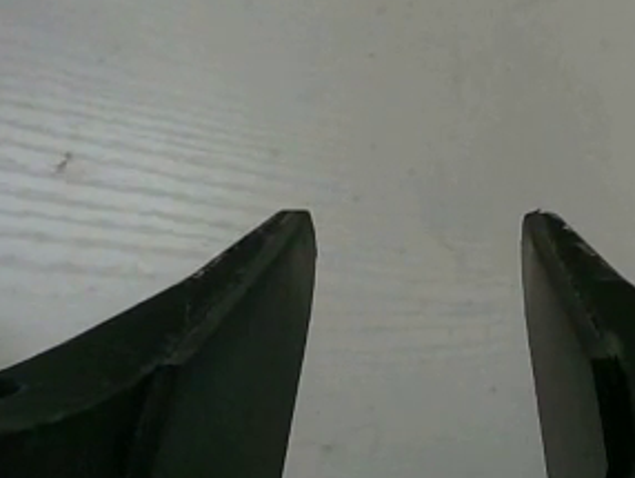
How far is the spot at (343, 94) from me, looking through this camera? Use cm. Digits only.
27.1

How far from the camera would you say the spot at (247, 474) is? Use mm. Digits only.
116

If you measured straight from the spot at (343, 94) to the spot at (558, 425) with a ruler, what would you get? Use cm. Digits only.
17.2

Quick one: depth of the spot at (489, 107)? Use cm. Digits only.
31.6

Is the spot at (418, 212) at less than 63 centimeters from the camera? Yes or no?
yes

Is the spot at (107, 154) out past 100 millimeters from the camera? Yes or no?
yes

